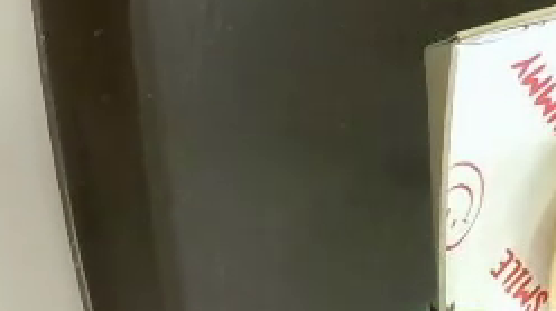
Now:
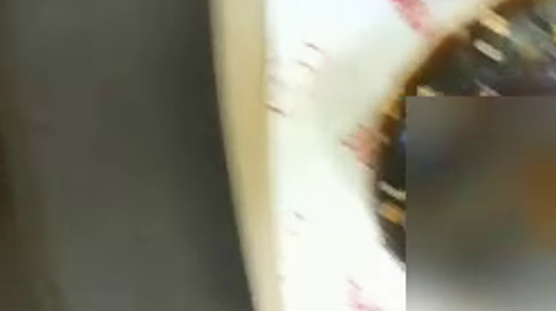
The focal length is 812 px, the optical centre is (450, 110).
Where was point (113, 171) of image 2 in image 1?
[216, 37]
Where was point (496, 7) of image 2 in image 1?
moved
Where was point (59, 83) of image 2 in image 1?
out of view
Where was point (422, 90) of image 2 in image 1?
moved
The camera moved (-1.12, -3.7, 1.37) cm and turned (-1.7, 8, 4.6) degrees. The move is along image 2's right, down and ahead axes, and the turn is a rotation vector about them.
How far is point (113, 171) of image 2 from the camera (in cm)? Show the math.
Match in image 1: (216, 37)
Lens distortion: too large to triangulate
Depth by eye ~ 20.1 cm
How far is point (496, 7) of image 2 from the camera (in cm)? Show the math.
Match in image 1: it moved, so can't triangulate
Depth by eye ~ 16.7 cm
